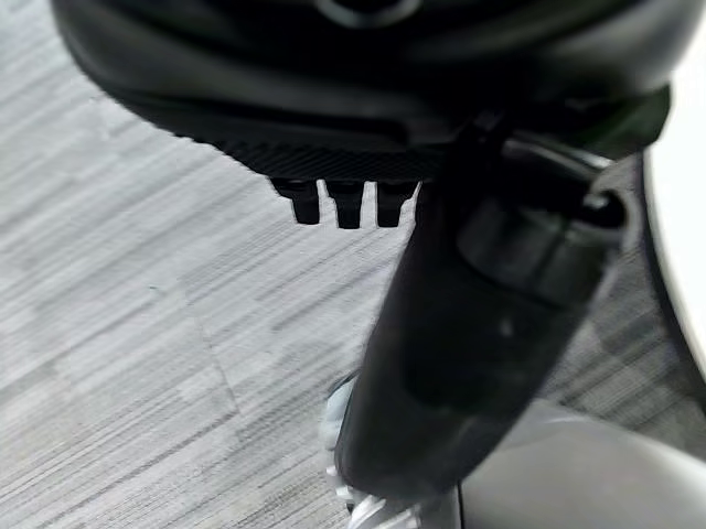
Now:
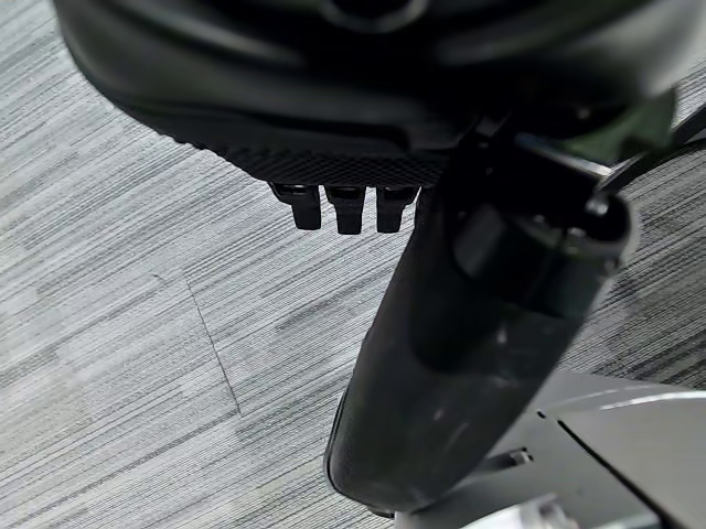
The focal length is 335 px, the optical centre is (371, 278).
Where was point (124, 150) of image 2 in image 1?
[120, 174]
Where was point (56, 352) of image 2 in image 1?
[55, 367]
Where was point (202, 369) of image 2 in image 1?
[201, 374]
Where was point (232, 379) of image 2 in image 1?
[230, 381]
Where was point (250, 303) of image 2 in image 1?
[247, 308]
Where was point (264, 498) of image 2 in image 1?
[265, 498]
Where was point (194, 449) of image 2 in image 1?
[194, 453]
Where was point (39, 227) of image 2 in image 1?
[37, 249]
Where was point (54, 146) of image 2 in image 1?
[53, 174]
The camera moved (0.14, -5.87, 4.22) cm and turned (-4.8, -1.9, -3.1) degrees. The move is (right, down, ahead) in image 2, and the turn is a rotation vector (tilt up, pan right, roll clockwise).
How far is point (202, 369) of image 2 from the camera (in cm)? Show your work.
Same point in image 1: (201, 374)
Lens distortion: small
Without the rotation = (201, 374) rotated by (4.8, 1.9, 3.1) degrees = (214, 334)
Parallax in y = 334 - 369 = -35 px
Pixels from centre = 334 - 278 = 56 px
Depth = (focal length × move down - pixels from centre × move ahead) / parallax = (335 × (-5.87) - 56 × 4.22) / (-35) = (-1966.45 - 236.32) / (-35) = -2202.77 / (-35) = 62.9 cm
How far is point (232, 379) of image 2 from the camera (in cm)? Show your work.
Same point in image 1: (230, 381)
Lens distortion: small
Without the rotation = (230, 381) rotated by (4.8, 1.9, 3.1) degrees = (241, 343)
Parallax in y = 343 - 379 = -36 px
Pixels from centre = 343 - 278 = 65 px
Depth = (focal length × move down - pixels from centre × move ahead) / parallax = (335 × (-5.87) - 65 × 4.22) / (-36) = (-1966.45 - 274.3) / (-36) = -2240.75 / (-36) = 62.2 cm
